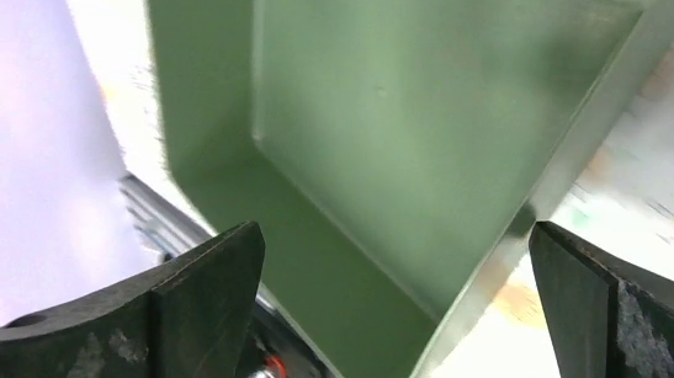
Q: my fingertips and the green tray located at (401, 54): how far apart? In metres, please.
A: 0.082
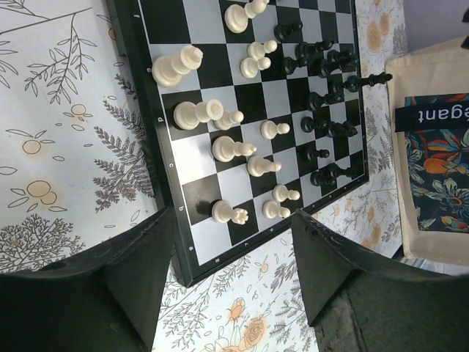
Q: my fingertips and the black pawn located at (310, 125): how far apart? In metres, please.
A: 0.167
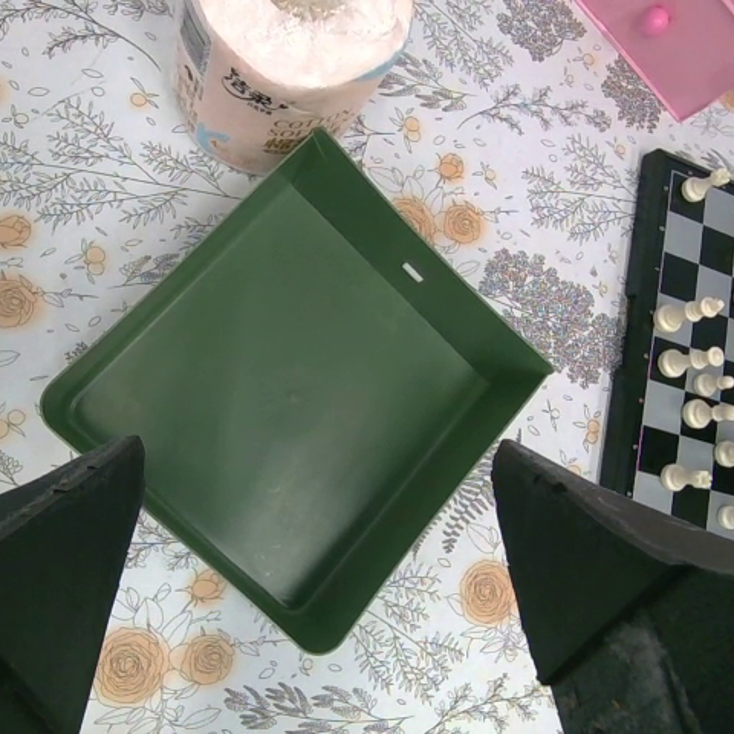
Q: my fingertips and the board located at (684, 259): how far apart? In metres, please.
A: 0.394
